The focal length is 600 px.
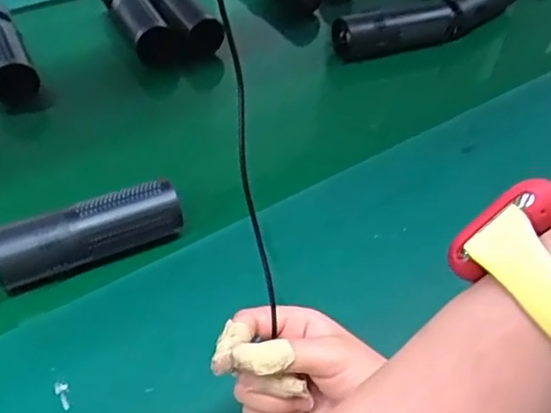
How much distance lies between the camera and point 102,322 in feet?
1.625

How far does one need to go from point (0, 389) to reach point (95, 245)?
0.446ft

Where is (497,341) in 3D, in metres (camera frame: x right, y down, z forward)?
(0.064, 0.039, 0.174)

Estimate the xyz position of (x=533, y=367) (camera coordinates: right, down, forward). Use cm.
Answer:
(7.4, 4.6, 17.4)

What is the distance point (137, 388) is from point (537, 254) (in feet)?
1.202

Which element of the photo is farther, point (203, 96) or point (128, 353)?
point (203, 96)

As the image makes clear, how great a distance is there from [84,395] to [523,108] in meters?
0.587

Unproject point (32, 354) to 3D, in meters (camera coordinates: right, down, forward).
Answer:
(-0.189, 0.115, 0.469)

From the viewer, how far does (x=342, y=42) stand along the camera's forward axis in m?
0.770

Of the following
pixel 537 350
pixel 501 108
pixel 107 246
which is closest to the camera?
pixel 537 350

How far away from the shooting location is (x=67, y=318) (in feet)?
1.616

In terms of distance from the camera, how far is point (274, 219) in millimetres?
610

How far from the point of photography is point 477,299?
18.7cm

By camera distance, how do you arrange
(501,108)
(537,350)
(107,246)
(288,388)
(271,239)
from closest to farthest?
(537,350) → (288,388) → (107,246) → (271,239) → (501,108)

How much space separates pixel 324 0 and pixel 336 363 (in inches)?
27.19

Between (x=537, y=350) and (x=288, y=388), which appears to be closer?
(x=537, y=350)

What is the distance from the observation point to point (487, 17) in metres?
0.870

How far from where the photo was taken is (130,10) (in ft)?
2.703

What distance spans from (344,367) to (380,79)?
618mm

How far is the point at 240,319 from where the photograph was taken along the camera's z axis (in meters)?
0.361

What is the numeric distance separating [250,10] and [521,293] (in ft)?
2.994

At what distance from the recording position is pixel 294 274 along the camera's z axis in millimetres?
638

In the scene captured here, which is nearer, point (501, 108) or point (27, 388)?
point (27, 388)
